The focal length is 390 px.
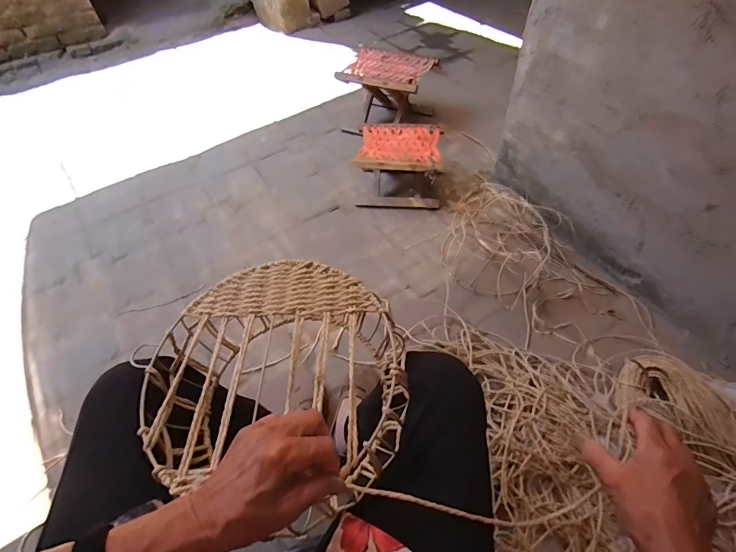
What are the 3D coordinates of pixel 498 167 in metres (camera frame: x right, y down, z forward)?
(0.435, -0.360, 1.307)

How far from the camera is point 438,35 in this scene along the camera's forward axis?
2145 millimetres

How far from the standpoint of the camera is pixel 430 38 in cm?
219.5

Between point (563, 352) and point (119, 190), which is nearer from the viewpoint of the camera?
point (563, 352)

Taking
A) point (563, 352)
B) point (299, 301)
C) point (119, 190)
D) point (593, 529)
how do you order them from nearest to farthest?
point (299, 301) → point (593, 529) → point (563, 352) → point (119, 190)

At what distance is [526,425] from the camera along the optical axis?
818mm

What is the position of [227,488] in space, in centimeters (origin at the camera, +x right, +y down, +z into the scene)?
(-10.9, 16.4, 30.4)

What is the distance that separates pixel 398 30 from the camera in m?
2.223

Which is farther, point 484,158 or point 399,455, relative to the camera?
point 484,158

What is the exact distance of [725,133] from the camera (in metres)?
0.751

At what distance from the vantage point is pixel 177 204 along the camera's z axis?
4.500 feet

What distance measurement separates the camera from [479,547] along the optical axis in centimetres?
39.5

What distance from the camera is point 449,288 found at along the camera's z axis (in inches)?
42.45

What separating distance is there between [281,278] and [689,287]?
1011 millimetres

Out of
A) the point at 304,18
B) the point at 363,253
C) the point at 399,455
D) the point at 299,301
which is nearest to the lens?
the point at 399,455

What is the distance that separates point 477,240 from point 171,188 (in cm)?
109.3

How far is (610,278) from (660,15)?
2.217 ft

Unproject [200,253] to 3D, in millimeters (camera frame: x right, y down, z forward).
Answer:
(-526, -70, 1239)

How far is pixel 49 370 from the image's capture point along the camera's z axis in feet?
3.388

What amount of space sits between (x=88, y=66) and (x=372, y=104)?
1789 mm

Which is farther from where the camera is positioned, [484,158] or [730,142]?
[484,158]

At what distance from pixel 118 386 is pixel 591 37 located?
1.103 metres

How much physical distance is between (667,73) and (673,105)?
64 millimetres
